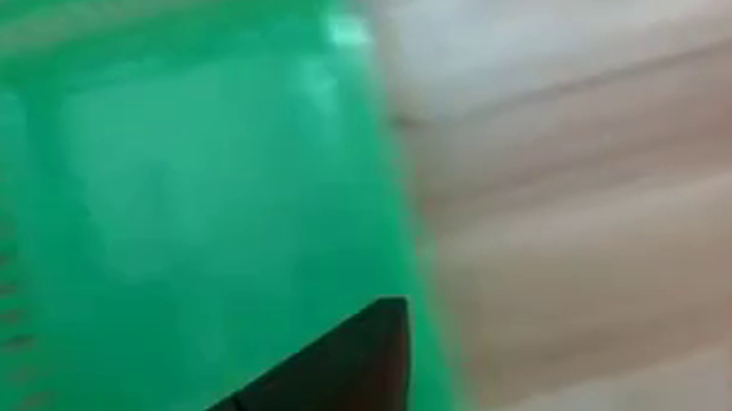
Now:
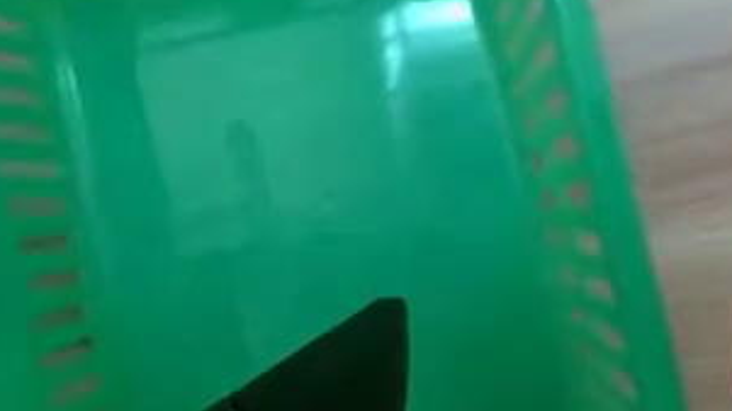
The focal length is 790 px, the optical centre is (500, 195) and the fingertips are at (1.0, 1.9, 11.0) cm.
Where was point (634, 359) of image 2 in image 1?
[422, 342]
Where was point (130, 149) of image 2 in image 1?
[65, 182]
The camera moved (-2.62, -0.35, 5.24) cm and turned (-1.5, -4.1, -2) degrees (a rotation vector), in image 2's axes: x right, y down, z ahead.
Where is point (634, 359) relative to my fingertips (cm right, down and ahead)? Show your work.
Match in image 1: (422, 342)
Lens distortion: small
Corrected for the turn = (422, 342) rotated by (1.5, 4.1, 2) degrees = (474, 318)
Disparity in x = 474 - 634 = -160 px
Pixels from centre = 474 - 500 = -26 px
Depth = (focal length × move right - pixels from centre × move ahead) / disparity = (790 × (-2.62) - (-26) × 5.24) / (-160) = (-2069.8 - (-136.24)) / (-160) = -1933.56 / (-160) = 12.1 cm
Right of the camera = (x - centre x) × depth / focal length = (634 - 500) × 12.1 / 790 = 2.1 cm
Down from the camera = (y - centre y) × depth / focal length = (359 - 195) × 12.1 / 790 = 2.5 cm
From the fingertips = (right, down, depth) - fingertips = (2.1, 2.5, 12.1) - (1.0, 1.9, 11.0) = (1.1, 0.6, 1.1) cm
Is that point where the fingertips would close? maybe
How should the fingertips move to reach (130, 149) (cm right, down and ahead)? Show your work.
Match in image 1: (65, 182)
Lens distortion: small
Corrected for the turn = (65, 182) rotated by (1.5, 4.1, 2) degrees = (137, 148)
Disparity in x = 137 - 130 = 7 px, too small to triangulate
Depth by eye ≈ 17.8 cm
Right of the camera = (x - centre x) × depth / focal length = (130 - 500) × 17.8 / 790 = -8.3 cm
Down from the camera = (y - centre y) × depth / focal length = (149 - 195) × 17.8 / 790 = -1.0 cm
From the fingertips = (right, down, depth) - fingertips = (-8.3, -1.0, 17.8) - (1.0, 1.9, 11.0) = (-9.3, -2.9, 6.8) cm
Is that point where the fingertips would close? no
